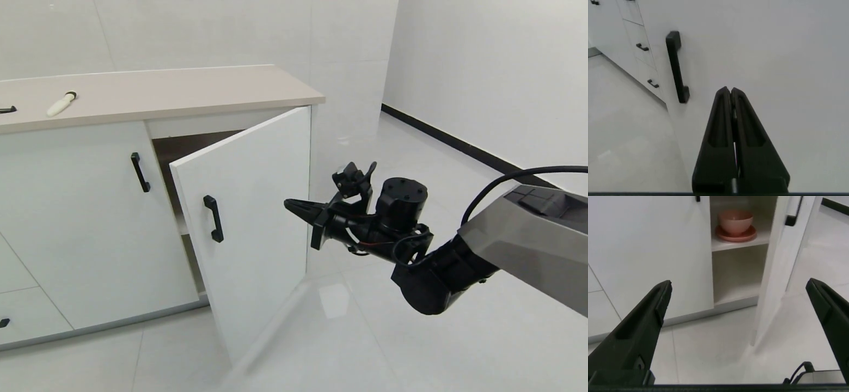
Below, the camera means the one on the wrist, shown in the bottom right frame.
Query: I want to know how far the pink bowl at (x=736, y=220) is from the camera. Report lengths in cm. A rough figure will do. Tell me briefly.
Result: 65 cm.
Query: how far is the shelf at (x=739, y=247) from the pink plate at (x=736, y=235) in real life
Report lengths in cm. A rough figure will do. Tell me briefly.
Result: roughly 5 cm
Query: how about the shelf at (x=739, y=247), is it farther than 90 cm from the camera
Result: No.
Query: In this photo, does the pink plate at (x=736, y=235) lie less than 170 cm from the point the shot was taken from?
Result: Yes.
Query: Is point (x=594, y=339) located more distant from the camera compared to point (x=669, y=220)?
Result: Yes.
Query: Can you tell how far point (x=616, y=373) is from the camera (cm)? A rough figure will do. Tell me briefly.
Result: Depth: 7 cm.
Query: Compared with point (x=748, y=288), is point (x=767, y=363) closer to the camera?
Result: Yes.
